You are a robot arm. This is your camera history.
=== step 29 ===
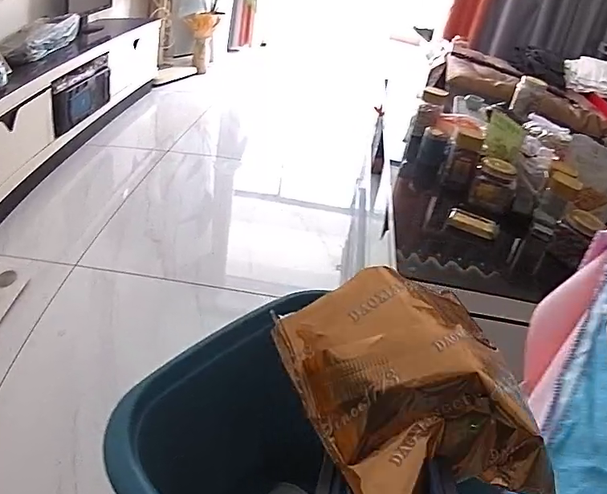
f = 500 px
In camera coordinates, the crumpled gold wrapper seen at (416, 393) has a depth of 0.1 m.
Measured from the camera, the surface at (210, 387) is 0.3 m away.
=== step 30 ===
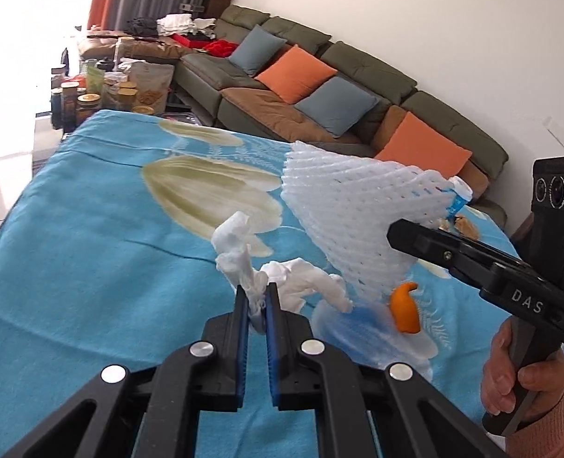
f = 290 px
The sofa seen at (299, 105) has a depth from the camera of 1.7 m.
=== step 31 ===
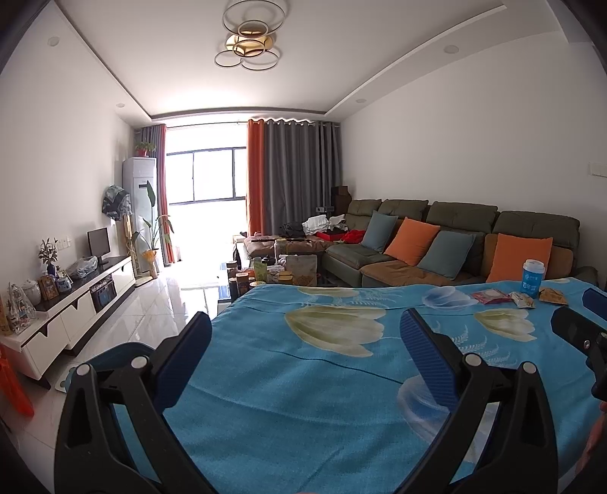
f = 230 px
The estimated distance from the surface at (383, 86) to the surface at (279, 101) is 1.5 m.
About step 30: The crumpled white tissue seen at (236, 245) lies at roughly 0.1 m from the camera.
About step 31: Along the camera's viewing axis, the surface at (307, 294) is 0.4 m out.
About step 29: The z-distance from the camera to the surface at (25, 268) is 1.3 m.
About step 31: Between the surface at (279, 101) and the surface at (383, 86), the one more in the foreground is the surface at (383, 86).
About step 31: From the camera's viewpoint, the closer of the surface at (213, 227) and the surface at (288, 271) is the surface at (288, 271).
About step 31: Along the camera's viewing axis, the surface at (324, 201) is 3.9 m out.
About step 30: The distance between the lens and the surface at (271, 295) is 0.1 m.
